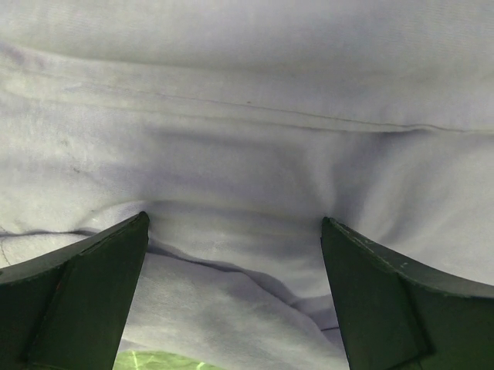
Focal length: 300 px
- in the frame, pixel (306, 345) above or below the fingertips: below
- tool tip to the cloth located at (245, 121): 50mm
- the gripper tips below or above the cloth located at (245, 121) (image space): below
